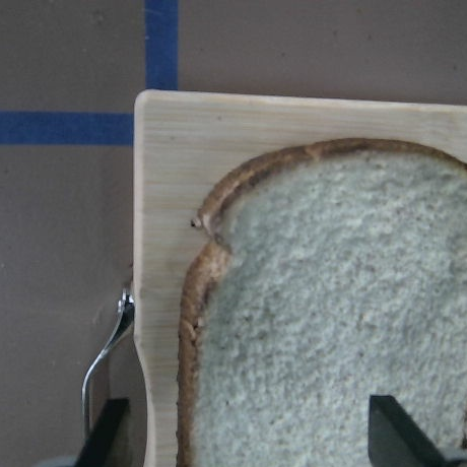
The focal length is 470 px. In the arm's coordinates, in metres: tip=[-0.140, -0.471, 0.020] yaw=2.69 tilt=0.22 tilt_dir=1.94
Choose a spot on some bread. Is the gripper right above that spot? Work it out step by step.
Bread: at (339, 286)
Going straight down, the gripper lands at: (247, 417)
Error right in the image ≈ 0.028 m
Error up in the image ≈ 0.047 m
Image right, in the arm's axes = (cos(yaw), sin(yaw)) = (cos(2.69), sin(2.69)) = (-0.900, 0.436)
Image up, in the arm's axes = (-sin(yaw), cos(yaw)) = (-0.436, -0.900)
Move = error right · image right + error up · image up = 0.028 · (-0.900, 0.436) + 0.047 · (-0.436, -0.900) = (-0.046, -0.030) m
New position = tip + move = (-0.140, -0.471) + (-0.046, -0.030) = (-0.186, -0.501) m
Distance to move = √((-0.046)² + (-0.030)²) = 0.055 m
Lined up (within 0.02 m)? 0.055 ≥ 0.02, so no
